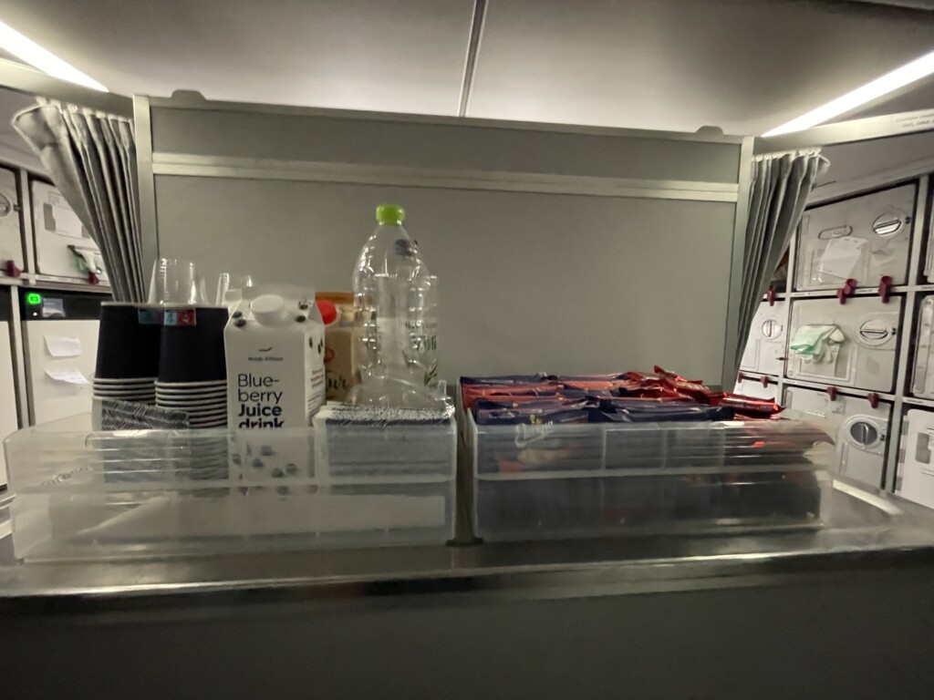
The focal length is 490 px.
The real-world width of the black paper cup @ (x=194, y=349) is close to 8 cm.
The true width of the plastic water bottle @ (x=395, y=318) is 10 cm.
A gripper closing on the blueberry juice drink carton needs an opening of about 8 cm.
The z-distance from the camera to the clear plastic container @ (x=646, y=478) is 47 cm.
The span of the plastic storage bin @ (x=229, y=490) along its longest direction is 38 cm.
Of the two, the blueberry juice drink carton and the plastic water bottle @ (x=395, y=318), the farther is the plastic water bottle.
